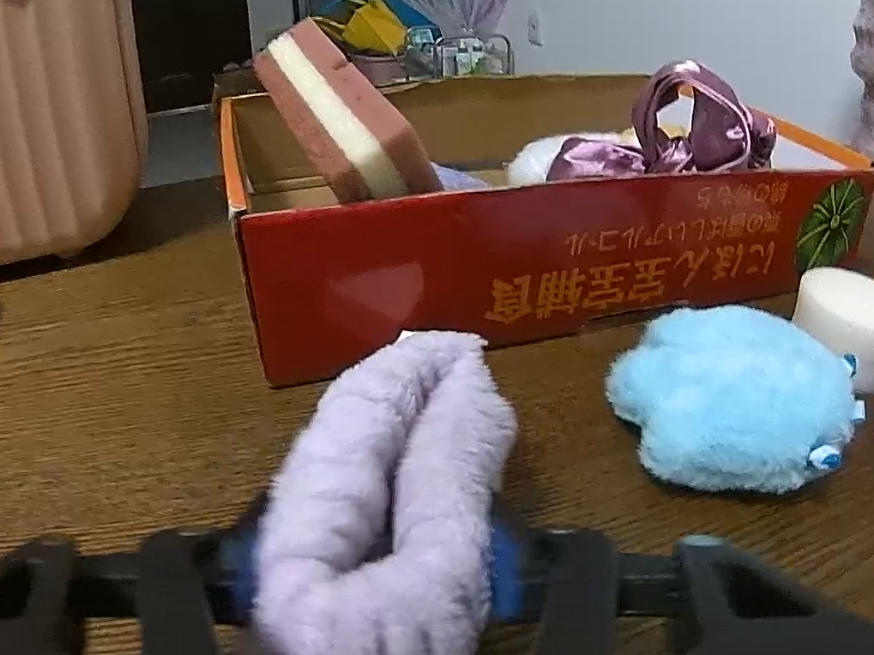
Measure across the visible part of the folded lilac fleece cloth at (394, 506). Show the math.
True span ≈ 4.4 cm
Endpoints: (271, 488), (491, 521)
Apparent span = sqrt((491 - 271)^2 + (521 - 488)^2) = 222 px
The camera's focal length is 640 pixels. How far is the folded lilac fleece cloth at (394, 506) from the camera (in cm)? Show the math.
Distance from the camera = focal length * true span / apparent span = 640 * 4.4 / 222 = 12.7 cm
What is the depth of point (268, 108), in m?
0.397
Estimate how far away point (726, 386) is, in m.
0.177
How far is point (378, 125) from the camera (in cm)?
20.2
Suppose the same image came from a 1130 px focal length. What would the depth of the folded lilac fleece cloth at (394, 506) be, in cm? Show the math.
Distance from the camera = focal length * true span / apparent span = 1130 * 4.4 / 222 = 22.4 cm
